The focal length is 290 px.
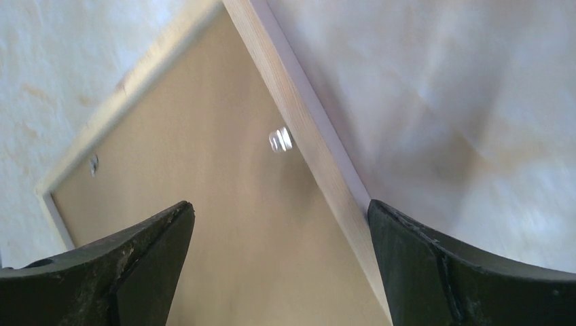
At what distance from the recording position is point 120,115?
25.4 cm

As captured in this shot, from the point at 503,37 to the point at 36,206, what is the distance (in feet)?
1.638

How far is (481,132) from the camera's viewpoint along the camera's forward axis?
5.26 inches

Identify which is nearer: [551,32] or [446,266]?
[446,266]

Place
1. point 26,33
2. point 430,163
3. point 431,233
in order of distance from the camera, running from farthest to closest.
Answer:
point 26,33 > point 430,163 > point 431,233

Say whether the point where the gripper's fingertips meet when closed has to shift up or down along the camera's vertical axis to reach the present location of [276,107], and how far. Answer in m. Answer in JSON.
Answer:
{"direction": "up", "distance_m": 0.054}

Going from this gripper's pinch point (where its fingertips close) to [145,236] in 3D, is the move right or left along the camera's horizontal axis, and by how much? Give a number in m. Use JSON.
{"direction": "left", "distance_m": 0.044}

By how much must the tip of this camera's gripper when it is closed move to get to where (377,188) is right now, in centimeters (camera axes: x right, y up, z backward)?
(5.3, 0.8, -1.3)

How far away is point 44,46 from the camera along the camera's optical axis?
29.0 cm

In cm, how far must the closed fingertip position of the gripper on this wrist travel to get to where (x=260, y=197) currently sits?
4.5

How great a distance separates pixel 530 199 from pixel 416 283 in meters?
0.078

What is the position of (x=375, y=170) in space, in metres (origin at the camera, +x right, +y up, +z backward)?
(0.047, -0.003, -0.160)

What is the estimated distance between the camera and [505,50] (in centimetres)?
12.4

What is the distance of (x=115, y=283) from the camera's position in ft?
0.262

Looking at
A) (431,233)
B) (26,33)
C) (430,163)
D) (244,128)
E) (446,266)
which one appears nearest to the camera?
(446,266)

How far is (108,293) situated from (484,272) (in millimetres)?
93

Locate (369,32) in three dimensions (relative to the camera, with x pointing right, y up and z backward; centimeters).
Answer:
(4.1, 6.7, -14.8)

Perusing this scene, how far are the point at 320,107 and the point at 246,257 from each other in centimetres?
11.7

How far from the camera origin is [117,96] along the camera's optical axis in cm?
25.1

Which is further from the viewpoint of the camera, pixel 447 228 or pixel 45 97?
pixel 45 97

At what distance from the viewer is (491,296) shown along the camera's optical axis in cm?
6.1

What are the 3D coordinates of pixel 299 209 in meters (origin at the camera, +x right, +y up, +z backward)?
(0.007, -0.027, -0.179)

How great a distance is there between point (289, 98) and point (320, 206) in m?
0.064

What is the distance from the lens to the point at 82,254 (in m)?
0.080

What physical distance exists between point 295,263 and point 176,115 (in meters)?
0.135

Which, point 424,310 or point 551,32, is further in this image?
point 551,32

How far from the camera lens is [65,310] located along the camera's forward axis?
6.2 cm
